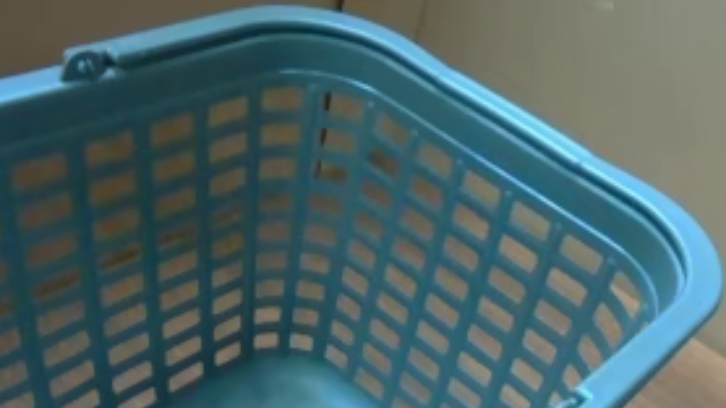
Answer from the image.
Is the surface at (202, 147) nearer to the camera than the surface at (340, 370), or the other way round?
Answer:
Should be the surface at (202, 147).
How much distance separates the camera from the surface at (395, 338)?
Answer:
57.1 cm, roughly.
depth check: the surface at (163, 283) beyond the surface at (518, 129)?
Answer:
yes
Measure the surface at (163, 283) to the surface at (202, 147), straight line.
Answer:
roughly 8.7 cm
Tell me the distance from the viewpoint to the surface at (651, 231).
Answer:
Depth: 40.3 cm.
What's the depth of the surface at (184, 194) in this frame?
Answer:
Approximately 50.7 cm.
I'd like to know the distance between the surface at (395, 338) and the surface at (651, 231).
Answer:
approx 22.0 cm
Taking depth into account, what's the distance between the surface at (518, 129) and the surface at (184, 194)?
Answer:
Approximately 19.2 cm.
